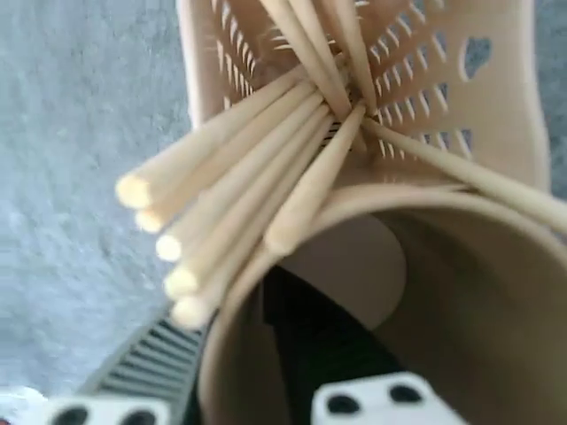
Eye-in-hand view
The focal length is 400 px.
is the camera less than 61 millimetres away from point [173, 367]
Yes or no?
no
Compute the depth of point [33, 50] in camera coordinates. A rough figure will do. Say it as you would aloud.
two hundred seventy millimetres
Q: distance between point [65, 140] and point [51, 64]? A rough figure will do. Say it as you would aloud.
fifty-one millimetres
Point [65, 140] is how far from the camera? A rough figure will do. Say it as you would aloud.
two hundred eighty-two millimetres
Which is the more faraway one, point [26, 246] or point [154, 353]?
point [26, 246]
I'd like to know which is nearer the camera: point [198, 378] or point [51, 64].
point [198, 378]
